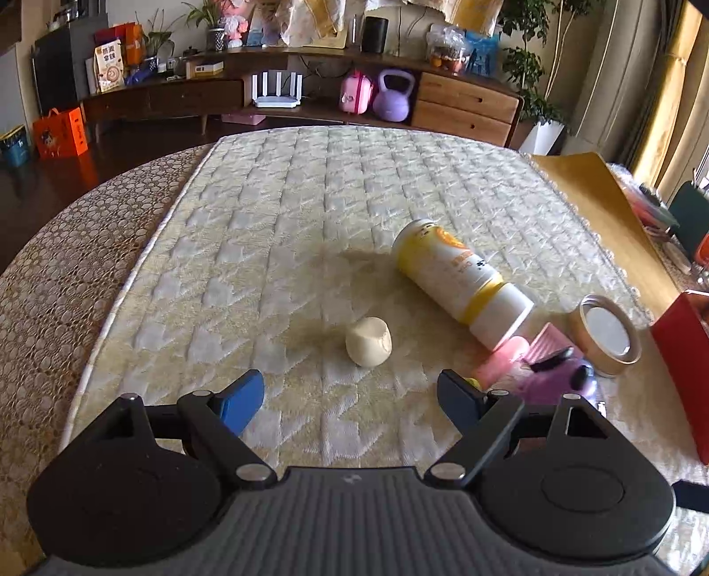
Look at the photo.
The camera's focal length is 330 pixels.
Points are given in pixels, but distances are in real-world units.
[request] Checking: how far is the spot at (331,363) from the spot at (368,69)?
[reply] About 163.1 cm.
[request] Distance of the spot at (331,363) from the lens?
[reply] About 20.1 cm.
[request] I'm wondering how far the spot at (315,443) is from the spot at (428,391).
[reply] About 7.6 cm.
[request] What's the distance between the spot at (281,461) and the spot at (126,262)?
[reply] About 21.5 cm.
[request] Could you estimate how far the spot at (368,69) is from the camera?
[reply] About 135.5 cm.
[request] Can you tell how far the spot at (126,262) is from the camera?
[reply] About 24.2 cm.
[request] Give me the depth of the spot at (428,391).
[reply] About 19.4 cm.
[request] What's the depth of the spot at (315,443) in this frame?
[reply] About 16.5 cm.
